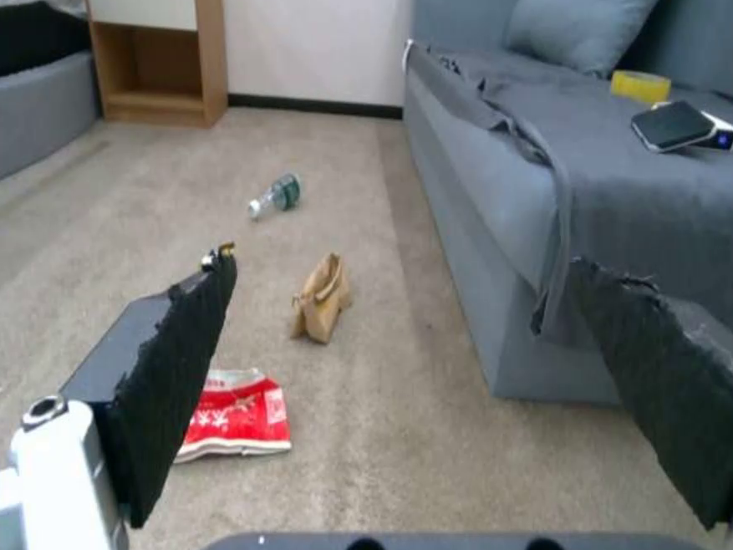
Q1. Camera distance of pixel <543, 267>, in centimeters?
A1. Roughly 51.2 cm

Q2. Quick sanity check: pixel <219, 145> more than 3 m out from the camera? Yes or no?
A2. No

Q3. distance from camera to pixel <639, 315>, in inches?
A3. Roughly 3.7 in

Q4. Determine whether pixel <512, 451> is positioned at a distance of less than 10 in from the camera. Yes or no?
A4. No

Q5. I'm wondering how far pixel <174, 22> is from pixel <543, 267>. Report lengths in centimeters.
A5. Roughly 150.3 cm

